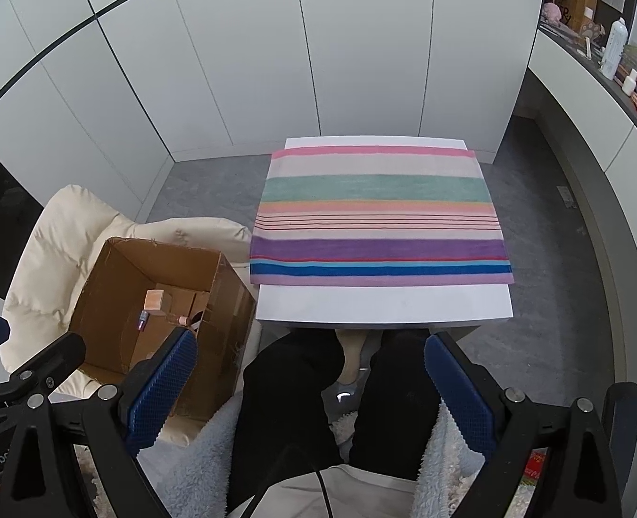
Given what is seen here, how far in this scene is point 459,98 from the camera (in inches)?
38.74

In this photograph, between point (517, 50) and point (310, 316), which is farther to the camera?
point (517, 50)

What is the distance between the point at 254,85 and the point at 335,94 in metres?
0.347

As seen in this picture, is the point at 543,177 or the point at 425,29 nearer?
the point at 425,29

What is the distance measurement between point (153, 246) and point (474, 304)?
2.081ft

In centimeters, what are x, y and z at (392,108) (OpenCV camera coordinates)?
(32.1, -64.0, 109.6)

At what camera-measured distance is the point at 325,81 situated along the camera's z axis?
1.021 meters

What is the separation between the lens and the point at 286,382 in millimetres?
439

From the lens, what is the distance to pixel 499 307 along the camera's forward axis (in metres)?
0.518

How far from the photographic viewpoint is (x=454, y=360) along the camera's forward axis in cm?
9.1

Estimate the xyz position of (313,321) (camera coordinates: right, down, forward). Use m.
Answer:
(-0.009, 0.120, 0.552)

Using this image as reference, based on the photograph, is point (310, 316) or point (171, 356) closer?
point (171, 356)

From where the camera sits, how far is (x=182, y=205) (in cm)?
133.3

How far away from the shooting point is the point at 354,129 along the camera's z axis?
1.231m

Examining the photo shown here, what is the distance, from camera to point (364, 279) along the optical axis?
58.1 centimetres

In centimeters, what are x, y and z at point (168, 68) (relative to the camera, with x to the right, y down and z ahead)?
(-65.4, -83.8, 95.1)

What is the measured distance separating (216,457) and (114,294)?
423 mm

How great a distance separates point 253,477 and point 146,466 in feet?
2.878

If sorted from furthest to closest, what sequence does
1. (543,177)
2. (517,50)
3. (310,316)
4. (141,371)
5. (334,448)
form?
(543,177)
(517,50)
(310,316)
(334,448)
(141,371)

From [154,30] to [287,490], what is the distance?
1469mm

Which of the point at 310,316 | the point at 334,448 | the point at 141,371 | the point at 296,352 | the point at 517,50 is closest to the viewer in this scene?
the point at 141,371

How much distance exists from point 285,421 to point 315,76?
115.2 cm

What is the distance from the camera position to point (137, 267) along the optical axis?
1.919 feet
